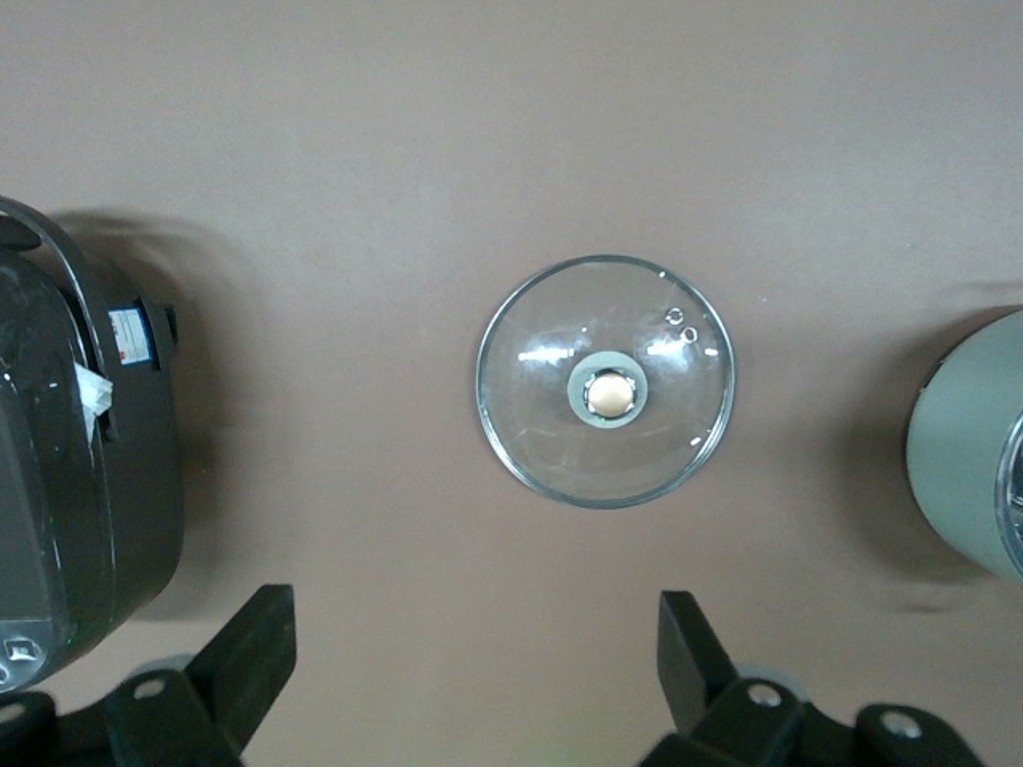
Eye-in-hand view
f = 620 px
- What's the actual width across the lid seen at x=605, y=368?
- Close to 9.5 in.
